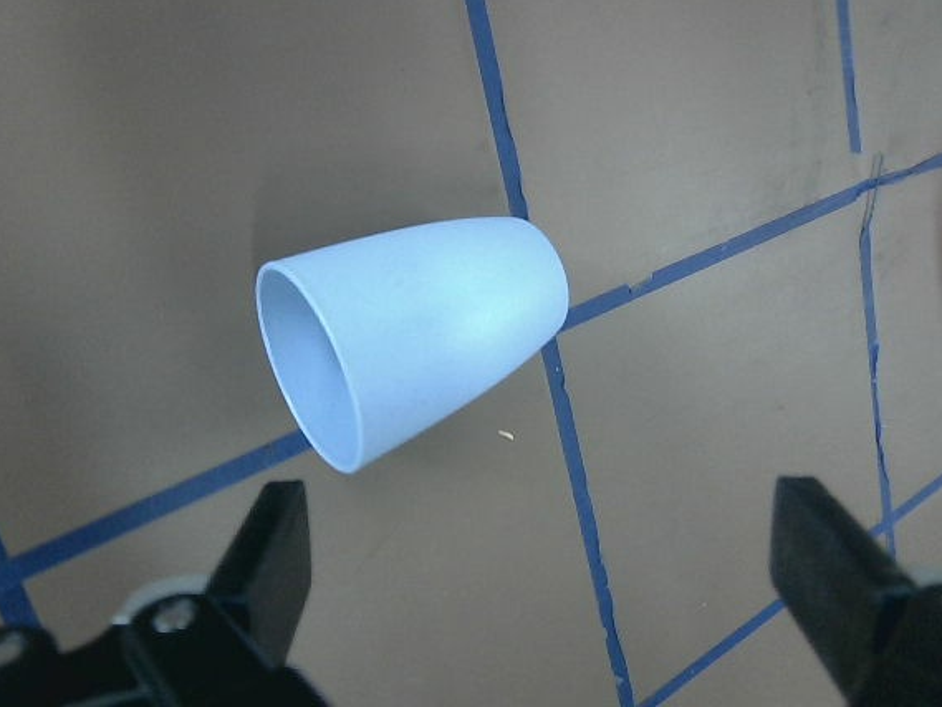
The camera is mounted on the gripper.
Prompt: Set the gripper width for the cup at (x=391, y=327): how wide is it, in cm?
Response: 6.9 centimeters

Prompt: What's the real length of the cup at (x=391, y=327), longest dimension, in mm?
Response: 117 millimeters

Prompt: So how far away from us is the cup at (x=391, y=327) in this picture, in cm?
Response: 25.2 centimeters

